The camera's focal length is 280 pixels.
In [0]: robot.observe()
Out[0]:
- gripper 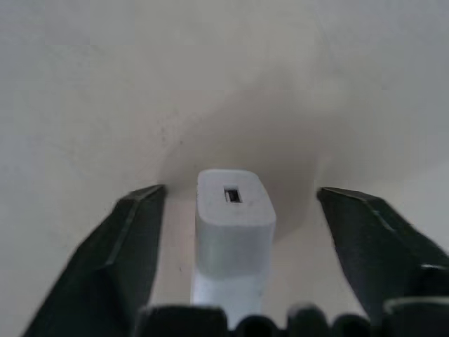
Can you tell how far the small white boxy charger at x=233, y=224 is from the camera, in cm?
Its depth is about 7.8 cm.

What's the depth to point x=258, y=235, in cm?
Maybe 7.9 cm.

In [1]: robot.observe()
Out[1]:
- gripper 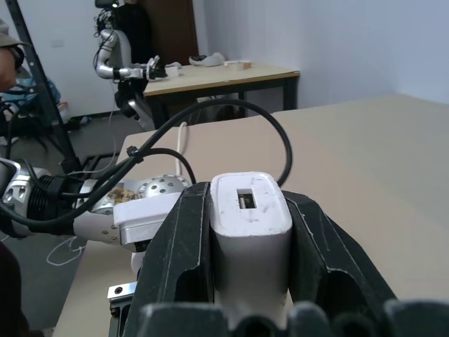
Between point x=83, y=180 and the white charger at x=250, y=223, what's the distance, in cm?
~26.2 cm

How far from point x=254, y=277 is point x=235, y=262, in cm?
They're about 0.8 cm apart.

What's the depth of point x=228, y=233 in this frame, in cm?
Depth: 7.0 cm.

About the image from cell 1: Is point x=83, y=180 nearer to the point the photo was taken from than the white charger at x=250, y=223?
no

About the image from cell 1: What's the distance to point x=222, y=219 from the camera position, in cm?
Close to 7.4 cm.

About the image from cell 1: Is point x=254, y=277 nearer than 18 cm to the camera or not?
yes

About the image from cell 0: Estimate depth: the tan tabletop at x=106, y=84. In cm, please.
Roughly 9.5 cm.

